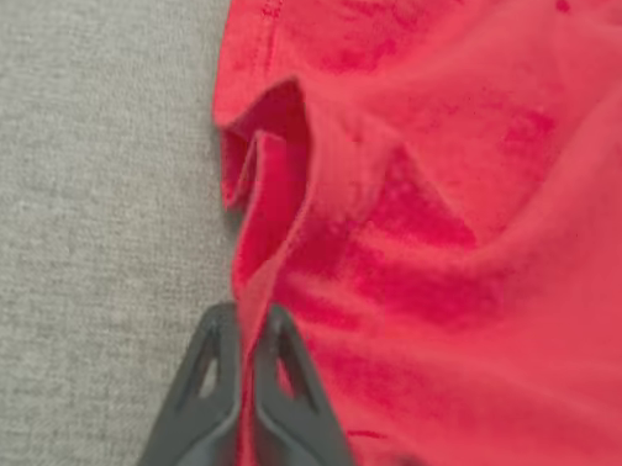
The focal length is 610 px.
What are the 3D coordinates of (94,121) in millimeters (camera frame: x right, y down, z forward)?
(-60, -32, 166)

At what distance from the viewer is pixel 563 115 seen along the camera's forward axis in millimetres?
219

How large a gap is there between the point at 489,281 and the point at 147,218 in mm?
87

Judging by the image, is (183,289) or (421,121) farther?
(421,121)

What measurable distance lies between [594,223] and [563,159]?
0.023m

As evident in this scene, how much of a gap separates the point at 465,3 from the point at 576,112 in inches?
2.80

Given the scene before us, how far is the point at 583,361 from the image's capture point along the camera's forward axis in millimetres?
155

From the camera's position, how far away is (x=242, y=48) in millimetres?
199

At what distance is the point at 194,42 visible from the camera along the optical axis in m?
0.209

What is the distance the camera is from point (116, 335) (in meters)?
0.123

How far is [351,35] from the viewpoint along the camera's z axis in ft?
0.716

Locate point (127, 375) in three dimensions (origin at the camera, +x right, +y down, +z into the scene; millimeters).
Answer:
(-37, 29, 119)

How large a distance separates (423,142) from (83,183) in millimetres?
102

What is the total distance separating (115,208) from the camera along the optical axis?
146 mm

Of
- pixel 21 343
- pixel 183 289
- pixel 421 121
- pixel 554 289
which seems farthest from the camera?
pixel 421 121

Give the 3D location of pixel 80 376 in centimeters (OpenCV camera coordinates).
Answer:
(-4.6, 2.9, 11.5)

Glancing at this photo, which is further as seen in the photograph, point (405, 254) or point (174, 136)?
point (174, 136)

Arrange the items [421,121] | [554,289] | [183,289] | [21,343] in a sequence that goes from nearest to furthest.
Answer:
[21,343]
[183,289]
[554,289]
[421,121]

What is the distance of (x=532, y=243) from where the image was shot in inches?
6.61

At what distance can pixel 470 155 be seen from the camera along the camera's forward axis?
0.648 ft

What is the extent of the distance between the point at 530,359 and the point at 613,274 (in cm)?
4.8

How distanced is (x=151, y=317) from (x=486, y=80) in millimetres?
143

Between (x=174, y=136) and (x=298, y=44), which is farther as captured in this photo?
(x=298, y=44)
